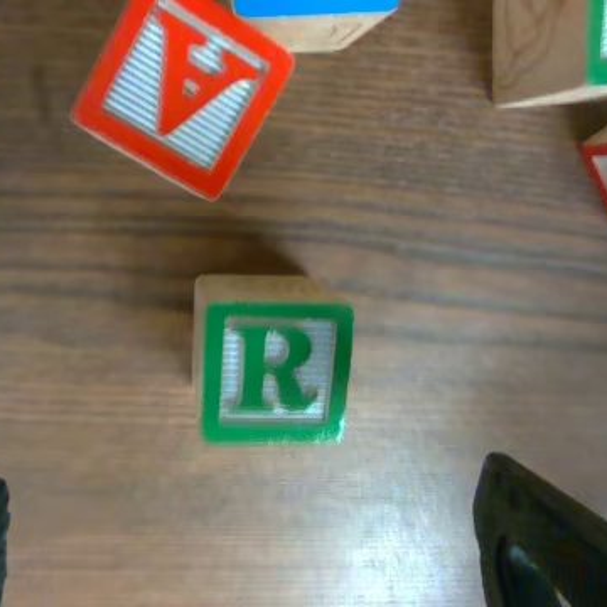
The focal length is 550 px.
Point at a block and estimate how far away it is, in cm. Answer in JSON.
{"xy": [186, 83], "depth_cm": 10.0}
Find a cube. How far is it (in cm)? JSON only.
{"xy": [580, 49], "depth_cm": 10.7}
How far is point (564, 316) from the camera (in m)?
0.152
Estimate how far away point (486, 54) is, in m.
0.136
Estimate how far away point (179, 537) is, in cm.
15.2
